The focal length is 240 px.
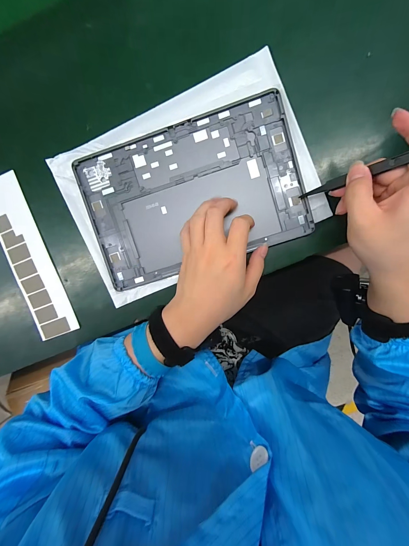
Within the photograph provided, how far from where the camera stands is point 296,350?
42.6 cm

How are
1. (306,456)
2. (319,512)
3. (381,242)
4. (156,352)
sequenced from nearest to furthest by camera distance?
(319,512) → (306,456) → (381,242) → (156,352)

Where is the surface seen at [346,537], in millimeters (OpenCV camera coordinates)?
(87, 161, 149)

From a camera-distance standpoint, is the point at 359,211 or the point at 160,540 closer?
the point at 160,540

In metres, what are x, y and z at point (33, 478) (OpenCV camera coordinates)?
(-0.156, 0.188, 0.223)

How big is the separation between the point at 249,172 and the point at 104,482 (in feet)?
1.06

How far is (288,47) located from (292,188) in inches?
6.14

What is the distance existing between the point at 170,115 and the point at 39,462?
385 mm

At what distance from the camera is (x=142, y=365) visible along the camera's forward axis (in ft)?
0.86

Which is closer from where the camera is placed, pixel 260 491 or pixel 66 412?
pixel 260 491

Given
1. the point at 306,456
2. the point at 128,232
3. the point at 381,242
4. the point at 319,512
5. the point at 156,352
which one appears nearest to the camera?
the point at 319,512

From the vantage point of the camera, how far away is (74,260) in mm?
317

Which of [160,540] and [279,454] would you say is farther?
[279,454]

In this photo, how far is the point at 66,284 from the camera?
32.5 centimetres

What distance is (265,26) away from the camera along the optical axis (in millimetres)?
275

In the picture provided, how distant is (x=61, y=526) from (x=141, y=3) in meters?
0.48

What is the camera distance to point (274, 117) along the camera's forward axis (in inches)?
10.95

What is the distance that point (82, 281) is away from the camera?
0.32 meters

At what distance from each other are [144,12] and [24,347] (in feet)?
1.47

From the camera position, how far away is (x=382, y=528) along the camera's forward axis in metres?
0.16

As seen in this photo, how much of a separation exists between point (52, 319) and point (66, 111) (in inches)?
10.45

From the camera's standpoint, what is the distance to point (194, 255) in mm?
260

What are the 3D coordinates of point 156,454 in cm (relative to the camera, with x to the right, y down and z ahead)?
(-4.3, 16.0, 21.5)
